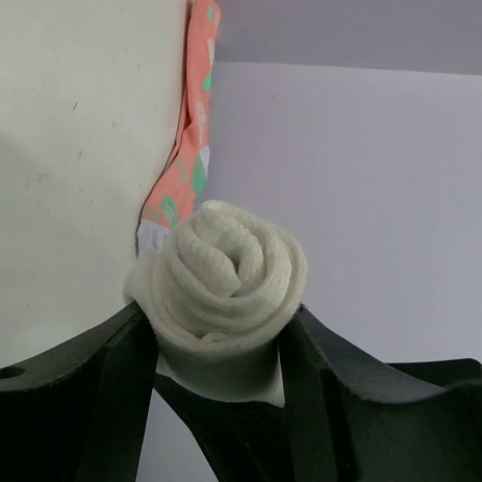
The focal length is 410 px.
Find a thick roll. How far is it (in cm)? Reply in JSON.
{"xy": [222, 286], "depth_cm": 11.8}
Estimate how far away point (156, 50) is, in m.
0.436
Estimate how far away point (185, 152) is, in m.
0.531
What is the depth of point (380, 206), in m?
0.588
